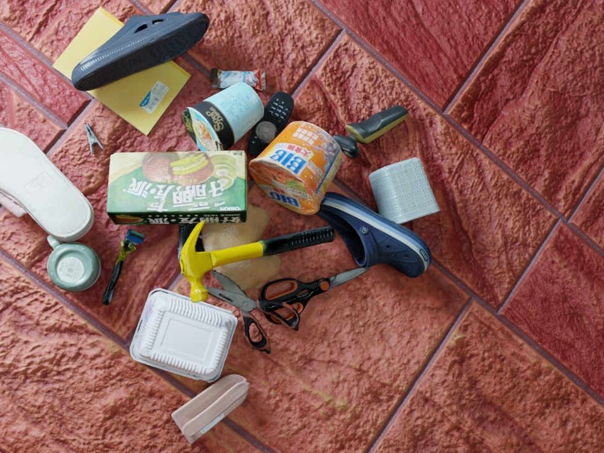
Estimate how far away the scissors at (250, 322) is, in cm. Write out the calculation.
Edge pixels: (207, 286), (297, 328)
Real size across the view ≈ 17.8 cm
Size in pixels = sqrt((297 - 207)^2 + (328 - 286)^2) = 99 px
Focal length ≈ 580 px
Depth = focal length * real size / size in pixels = 580 * 17.8 / 99 = 104.3 cm
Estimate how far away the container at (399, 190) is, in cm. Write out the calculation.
Edge pixels: (393, 163), (412, 220)
Real size across the view ≈ 11.5 cm
Size in pixels = sqrt((412 - 393)^2 + (220 - 163)^2) = 60 px
Depth = focal length * real size / size in pixels = 580 * 11.5 / 60 = 111.2 cm
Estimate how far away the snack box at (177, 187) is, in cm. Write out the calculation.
Edge pixels: (107, 188), (246, 187)
Real size across the view ≈ 24.2 cm
Size in pixels = sqrt((246 - 107)^2 + (188 - 187)^2) = 139 px
Depth = focal length * real size / size in pixels = 580 * 24.2 / 139 = 101.0 cm
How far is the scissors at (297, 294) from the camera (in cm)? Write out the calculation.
Edge pixels: (294, 330), (367, 268)
Real size across the view ≈ 18.4 cm
Size in pixels = sqrt((367 - 294)^2 + (330 - 268)^2) = 96 px
Depth = focal length * real size / size in pixels = 580 * 18.4 / 96 = 111.2 cm
